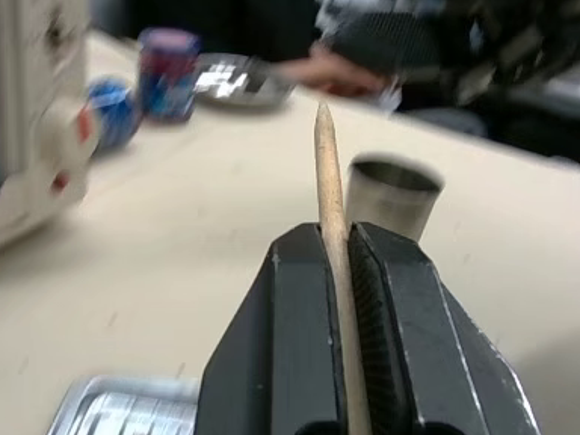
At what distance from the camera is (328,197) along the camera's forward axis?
0.109 meters

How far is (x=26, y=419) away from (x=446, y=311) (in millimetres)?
252

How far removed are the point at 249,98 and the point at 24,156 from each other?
391 millimetres

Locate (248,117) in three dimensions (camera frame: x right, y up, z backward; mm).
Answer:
(-48, 115, -681)

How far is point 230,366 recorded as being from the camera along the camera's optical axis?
0.219 feet

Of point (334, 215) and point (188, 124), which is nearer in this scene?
point (334, 215)

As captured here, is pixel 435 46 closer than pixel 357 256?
No

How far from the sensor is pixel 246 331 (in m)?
0.071

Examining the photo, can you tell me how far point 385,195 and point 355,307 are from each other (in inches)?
11.83

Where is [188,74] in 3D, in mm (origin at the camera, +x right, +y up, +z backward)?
(-104, 146, -607)

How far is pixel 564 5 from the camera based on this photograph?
23.5 centimetres

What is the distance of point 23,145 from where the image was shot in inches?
12.95

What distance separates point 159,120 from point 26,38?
30.7 cm

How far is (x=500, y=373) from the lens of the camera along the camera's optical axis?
0.214 ft

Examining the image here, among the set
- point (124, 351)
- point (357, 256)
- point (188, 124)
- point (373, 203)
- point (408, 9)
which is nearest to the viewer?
point (357, 256)

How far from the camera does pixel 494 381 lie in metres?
0.064

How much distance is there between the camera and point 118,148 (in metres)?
0.531

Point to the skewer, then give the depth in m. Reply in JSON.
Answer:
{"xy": [323, 168], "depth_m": 0.121}
